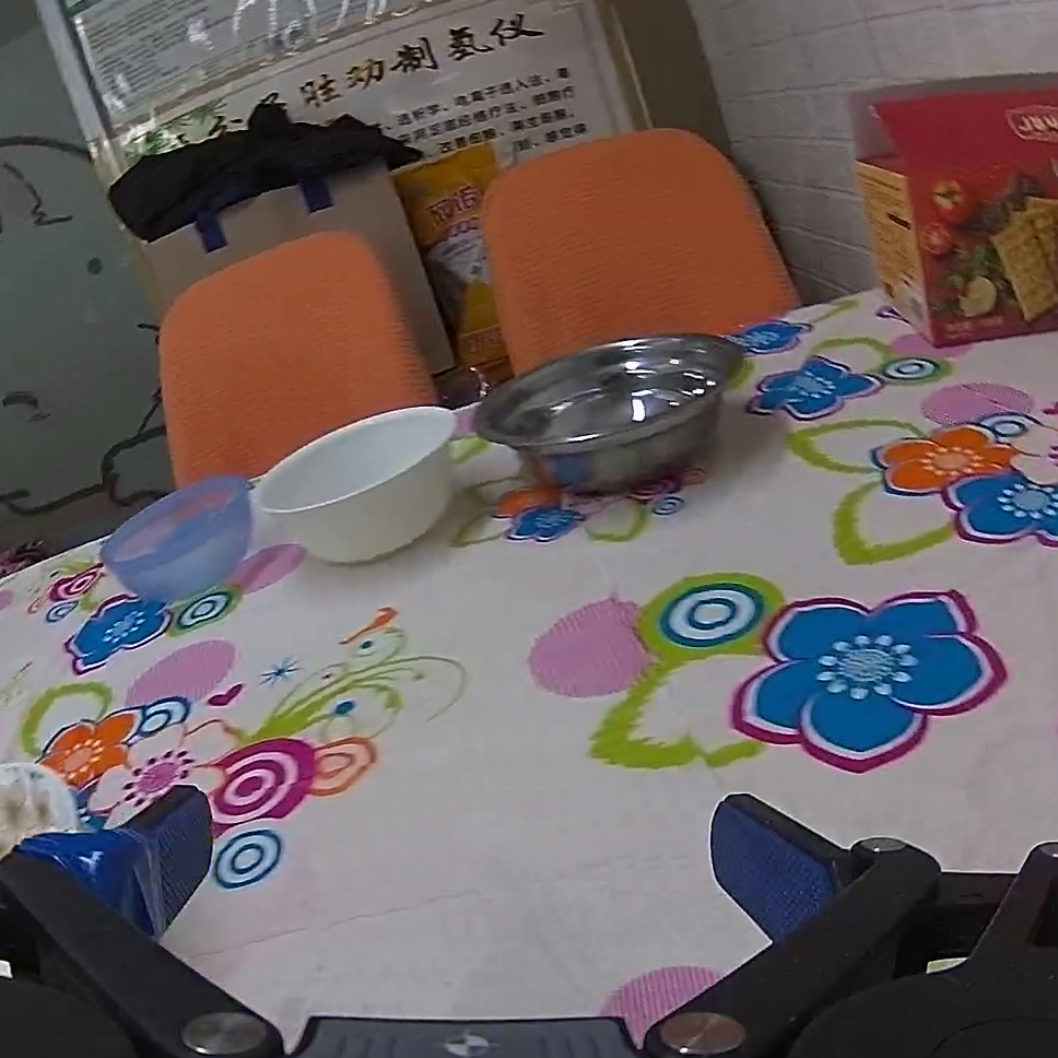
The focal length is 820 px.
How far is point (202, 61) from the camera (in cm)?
117.0
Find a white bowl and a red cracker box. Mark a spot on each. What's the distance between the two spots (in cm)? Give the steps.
White bowl: pixel (363, 496), depth ≈ 38.0 cm
Red cracker box: pixel (1019, 211), depth ≈ 36.5 cm
Difference across the image ≈ 41.8 cm
Depth difference = 38.0 - 36.5 = 1.5 cm
Straight-line distance = √(difference across the image² + depth difference²) = √(41.8² + 1.5²) = 41.8 cm
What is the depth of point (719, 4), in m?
1.003
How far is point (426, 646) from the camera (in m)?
0.338
